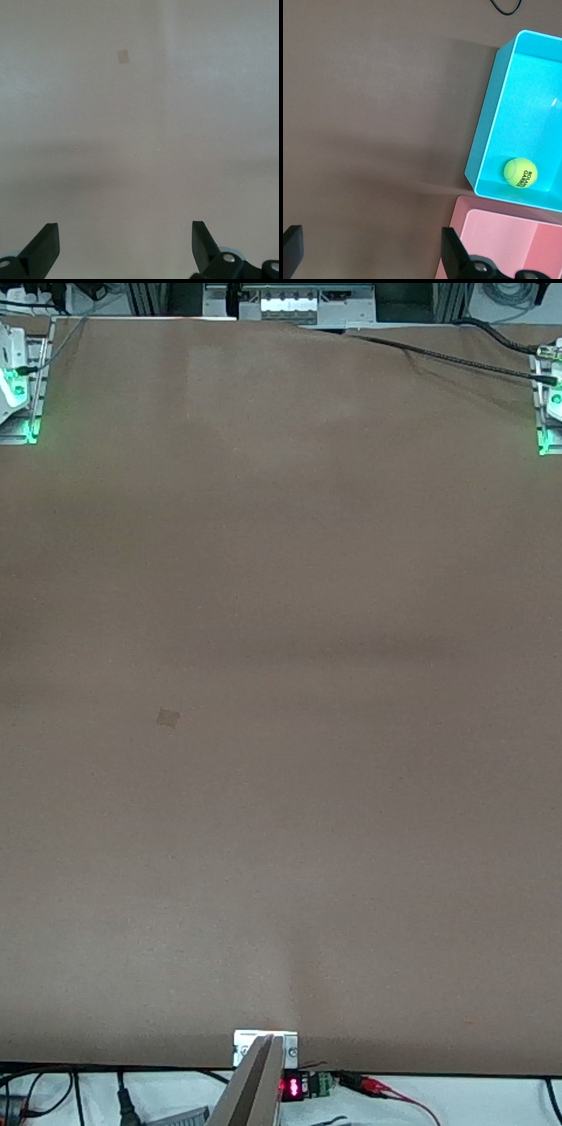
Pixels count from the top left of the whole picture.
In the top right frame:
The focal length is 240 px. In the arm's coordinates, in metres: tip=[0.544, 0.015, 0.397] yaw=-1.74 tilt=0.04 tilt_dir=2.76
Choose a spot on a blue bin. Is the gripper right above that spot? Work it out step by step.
Blue bin: pixel (486, 140)
Spot straight below the gripper: (385, 145)
Error right in the image ≈ 0.201 m
Error up in the image ≈ 0.022 m
Image right, in the arm's axes = (cos(yaw), sin(yaw)) = (cos(-1.74), sin(-1.74)) = (-0.168, -0.986)
Image up, in the arm's axes = (-sin(yaw), cos(yaw)) = (0.986, -0.168)
Move = error right × image right + error up × image up = 0.201 × (-0.168, -0.986) + 0.022 × (0.986, -0.168) = (-0.012, -0.202) m
Target = tip + move = (0.544, 0.015) + (-0.012, -0.202) = (0.532, -0.187) m
Length of the move = √((-0.012)² + (-0.202)²) = 0.202 m
Lined up (within 0.02 m)? 0.202 ≥ 0.02, so no
